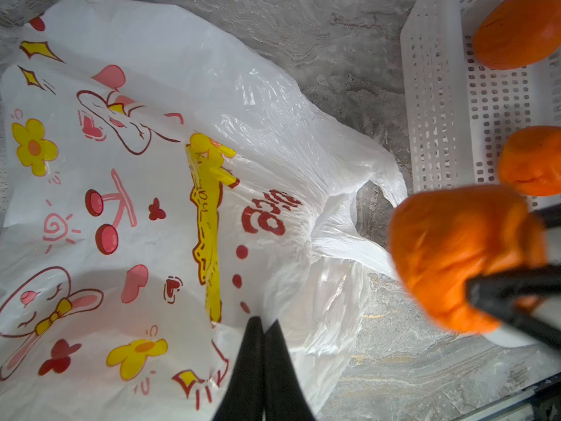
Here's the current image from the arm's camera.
Operator: Say how far pixel [514, 324] is from pixel [453, 27]. [centimetres] Roughly is fine.
Robot: ~23 centimeters
Operator: Tell me if pixel [83, 163] is nearer to the camera than 8.5 centimeters.
Robot: no
Operator: Camera-to-pixel [173, 249] range? [centimetres] Roughly is fine.
Robot: ~21 centimeters
Operator: Is pixel [106, 75] or is pixel [514, 324] the farther one from the camera?
Robot: pixel [106, 75]
Operator: For this image, determine the depth of pixel [97, 249]. [centimetres] Roughly is fine.
Robot: ~20 centimeters
